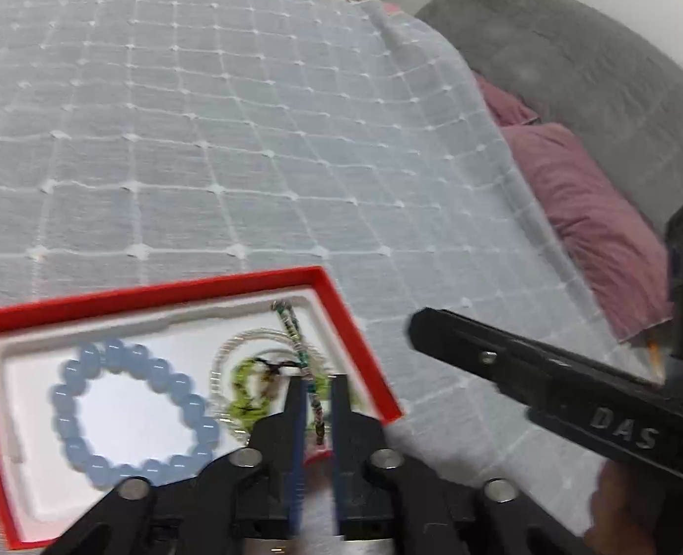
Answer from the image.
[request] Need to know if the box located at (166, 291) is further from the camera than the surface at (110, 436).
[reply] Yes.
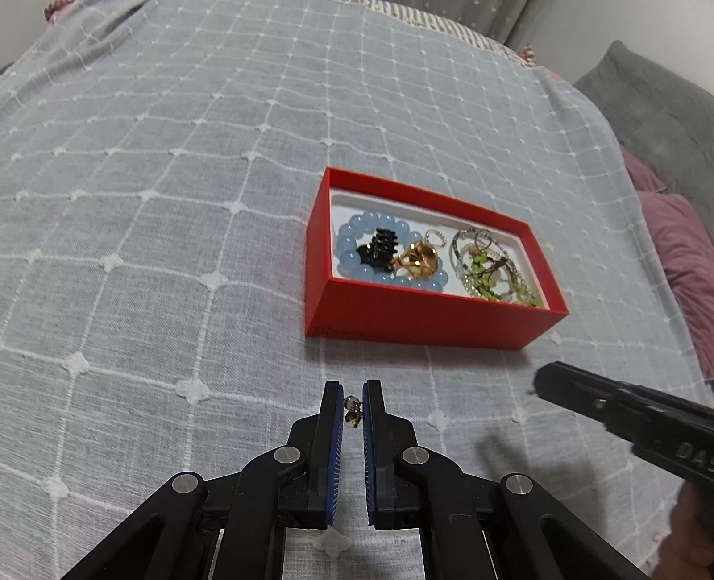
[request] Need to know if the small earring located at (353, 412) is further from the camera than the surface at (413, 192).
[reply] No.
